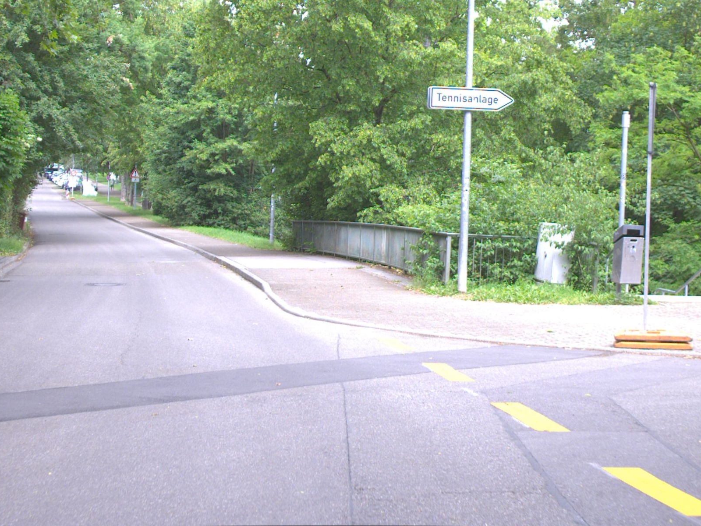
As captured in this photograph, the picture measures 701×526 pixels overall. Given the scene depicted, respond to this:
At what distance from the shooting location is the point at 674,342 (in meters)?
17.0

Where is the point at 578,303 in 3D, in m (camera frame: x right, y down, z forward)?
(3.38, 0.59, 22.25)

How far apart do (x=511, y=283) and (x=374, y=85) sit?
1566cm

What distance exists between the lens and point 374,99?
40.5m

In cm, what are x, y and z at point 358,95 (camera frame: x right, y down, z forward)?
(25, -512, 4620)

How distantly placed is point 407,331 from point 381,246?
17.0 m

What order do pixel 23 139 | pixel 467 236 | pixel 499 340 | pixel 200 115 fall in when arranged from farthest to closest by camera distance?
pixel 200 115 → pixel 23 139 → pixel 467 236 → pixel 499 340

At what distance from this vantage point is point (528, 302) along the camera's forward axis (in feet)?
72.9

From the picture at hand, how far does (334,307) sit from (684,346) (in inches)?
249

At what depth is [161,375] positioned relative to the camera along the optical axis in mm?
13744

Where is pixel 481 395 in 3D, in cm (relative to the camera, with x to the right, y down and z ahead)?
(111, 111, 1272)

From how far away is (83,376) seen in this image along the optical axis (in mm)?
13798

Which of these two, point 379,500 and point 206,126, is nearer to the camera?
point 379,500

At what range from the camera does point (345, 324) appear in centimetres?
1955

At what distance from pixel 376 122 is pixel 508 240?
1421cm

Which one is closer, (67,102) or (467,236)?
(467,236)

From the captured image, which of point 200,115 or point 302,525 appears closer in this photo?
point 302,525

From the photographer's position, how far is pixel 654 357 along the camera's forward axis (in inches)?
641

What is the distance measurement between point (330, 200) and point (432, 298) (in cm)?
2268

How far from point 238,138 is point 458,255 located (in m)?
50.4

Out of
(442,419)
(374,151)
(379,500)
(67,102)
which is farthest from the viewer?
(67,102)

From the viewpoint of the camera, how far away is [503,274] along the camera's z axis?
26.4 m

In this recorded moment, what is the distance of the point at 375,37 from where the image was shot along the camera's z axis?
131 feet
